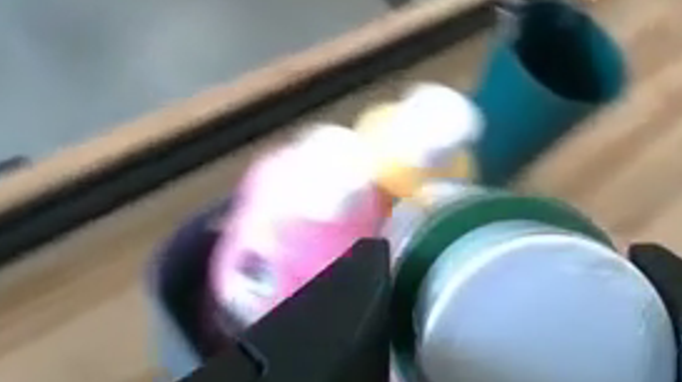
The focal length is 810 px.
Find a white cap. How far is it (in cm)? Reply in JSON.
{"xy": [435, 126], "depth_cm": 30.3}
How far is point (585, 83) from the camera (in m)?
0.488
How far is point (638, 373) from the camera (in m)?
0.080
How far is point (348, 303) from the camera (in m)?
0.085
